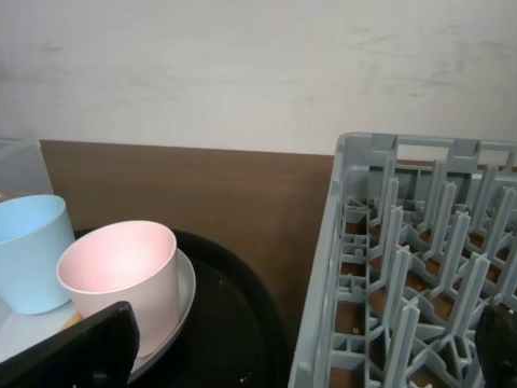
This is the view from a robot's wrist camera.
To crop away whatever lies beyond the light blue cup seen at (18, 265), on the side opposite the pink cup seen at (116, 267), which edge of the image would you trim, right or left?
Left

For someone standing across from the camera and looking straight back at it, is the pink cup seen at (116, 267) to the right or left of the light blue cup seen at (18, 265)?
Left

